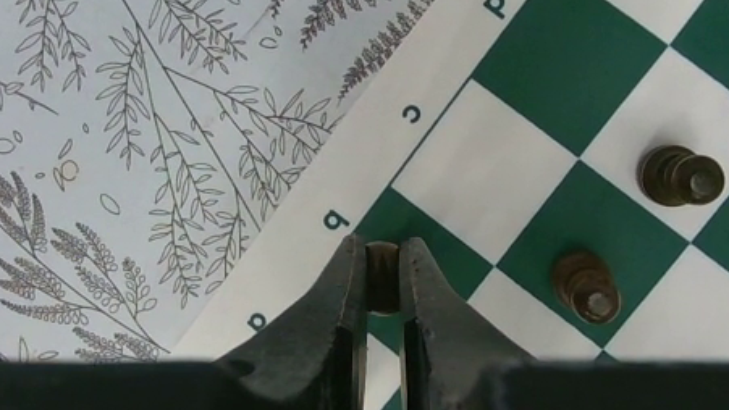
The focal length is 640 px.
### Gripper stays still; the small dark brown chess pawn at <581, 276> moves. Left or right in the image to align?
left

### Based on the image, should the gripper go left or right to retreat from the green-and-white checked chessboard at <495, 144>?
left

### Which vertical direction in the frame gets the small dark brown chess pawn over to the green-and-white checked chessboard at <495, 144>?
up

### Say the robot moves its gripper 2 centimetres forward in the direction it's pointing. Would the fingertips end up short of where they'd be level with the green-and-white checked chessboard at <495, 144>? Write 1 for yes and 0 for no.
1

